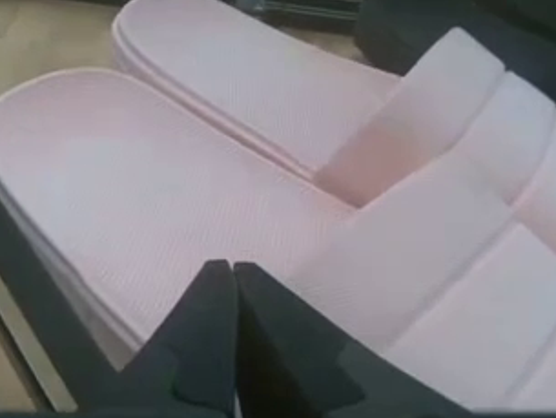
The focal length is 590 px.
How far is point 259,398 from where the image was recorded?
84 mm

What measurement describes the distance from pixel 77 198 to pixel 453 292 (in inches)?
3.70

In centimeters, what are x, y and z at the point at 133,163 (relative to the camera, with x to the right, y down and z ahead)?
(-4.2, -1.3, 16.7)

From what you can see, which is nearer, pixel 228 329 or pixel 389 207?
pixel 228 329

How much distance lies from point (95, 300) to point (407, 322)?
6.9 centimetres

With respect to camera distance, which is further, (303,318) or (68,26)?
(68,26)

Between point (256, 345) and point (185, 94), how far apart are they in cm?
12.4

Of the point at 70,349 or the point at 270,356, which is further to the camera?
the point at 70,349

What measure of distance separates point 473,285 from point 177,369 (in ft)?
0.28

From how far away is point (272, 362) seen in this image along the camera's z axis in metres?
0.08

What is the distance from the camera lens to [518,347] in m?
0.13

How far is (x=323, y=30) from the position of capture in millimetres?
704

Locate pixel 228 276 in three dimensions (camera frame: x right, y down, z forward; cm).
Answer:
(-0.8, 1.1, 9.7)

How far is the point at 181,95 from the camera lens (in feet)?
0.62

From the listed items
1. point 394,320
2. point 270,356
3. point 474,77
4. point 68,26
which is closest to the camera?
point 270,356

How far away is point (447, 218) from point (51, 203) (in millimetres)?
97

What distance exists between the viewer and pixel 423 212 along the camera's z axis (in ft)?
0.46

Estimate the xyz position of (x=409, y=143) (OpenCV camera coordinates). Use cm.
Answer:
(3.6, -1.9, 17.5)

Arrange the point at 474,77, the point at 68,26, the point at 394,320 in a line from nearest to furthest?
the point at 394,320 < the point at 474,77 < the point at 68,26

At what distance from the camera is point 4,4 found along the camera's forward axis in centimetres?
61.3

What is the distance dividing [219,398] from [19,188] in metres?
0.11

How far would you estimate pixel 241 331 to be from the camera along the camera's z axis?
0.283 feet

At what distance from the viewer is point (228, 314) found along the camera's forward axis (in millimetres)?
82
